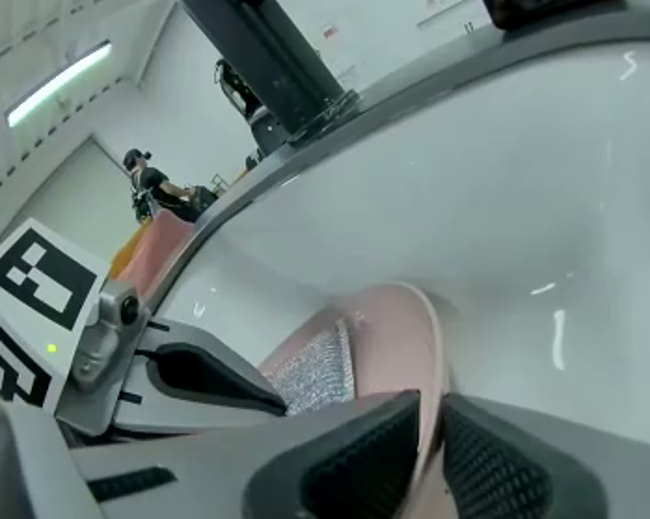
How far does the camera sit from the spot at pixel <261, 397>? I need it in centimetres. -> 19 cm.
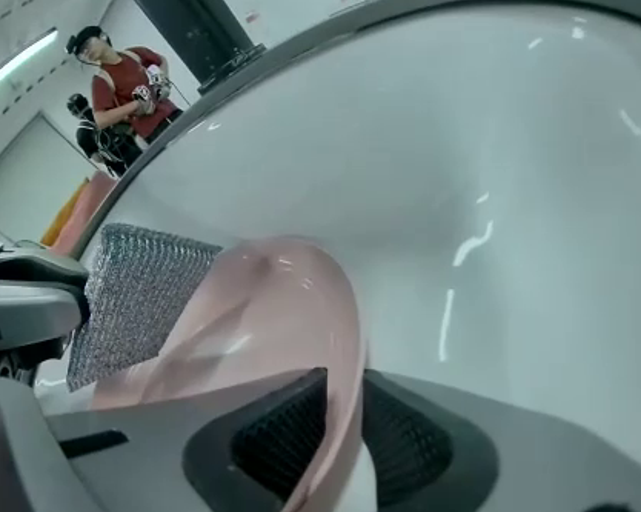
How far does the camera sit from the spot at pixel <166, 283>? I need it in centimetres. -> 14 cm.
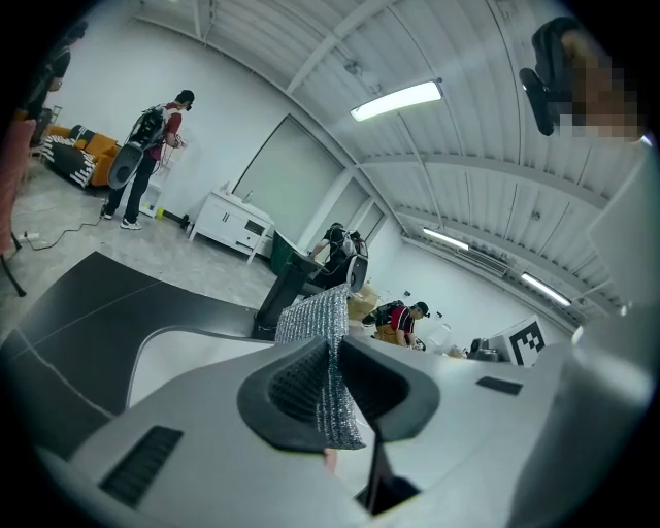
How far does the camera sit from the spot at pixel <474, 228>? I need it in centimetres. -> 245 cm.
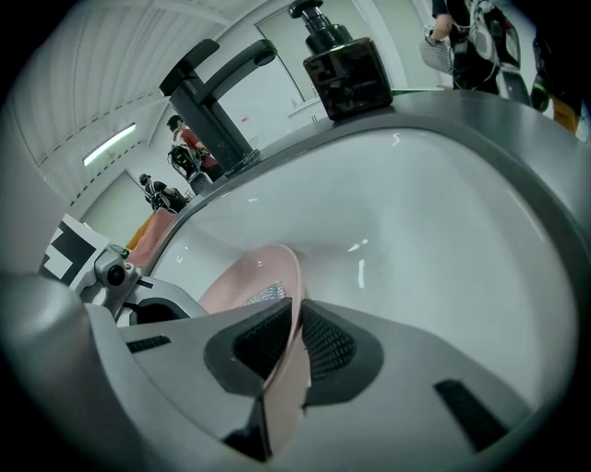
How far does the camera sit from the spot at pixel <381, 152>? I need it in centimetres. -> 10 cm.
